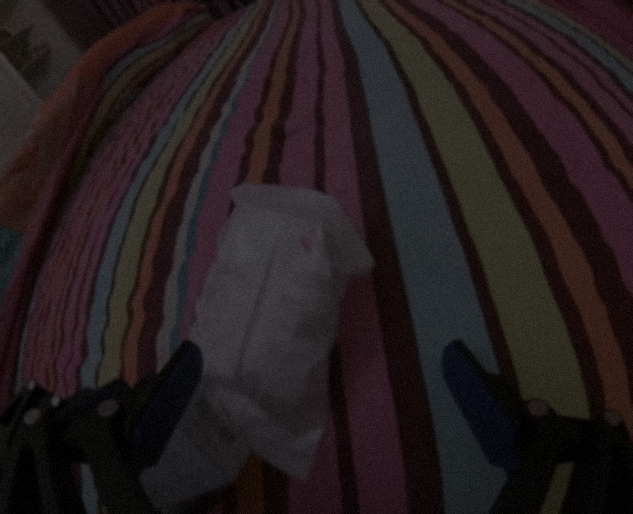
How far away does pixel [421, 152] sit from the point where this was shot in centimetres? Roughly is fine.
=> 18 centimeters
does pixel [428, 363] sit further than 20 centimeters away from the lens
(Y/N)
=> N
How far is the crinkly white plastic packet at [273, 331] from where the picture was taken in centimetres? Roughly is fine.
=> 12 centimeters
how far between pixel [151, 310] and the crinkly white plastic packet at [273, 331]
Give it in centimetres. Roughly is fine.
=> 13 centimeters
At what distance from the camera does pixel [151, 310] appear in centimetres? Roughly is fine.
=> 20 centimeters
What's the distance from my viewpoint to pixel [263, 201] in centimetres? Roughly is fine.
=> 16 centimeters
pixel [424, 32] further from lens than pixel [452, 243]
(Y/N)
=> Y
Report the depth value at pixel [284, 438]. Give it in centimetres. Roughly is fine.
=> 12 centimeters
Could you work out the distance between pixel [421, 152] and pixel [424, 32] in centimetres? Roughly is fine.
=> 23 centimeters
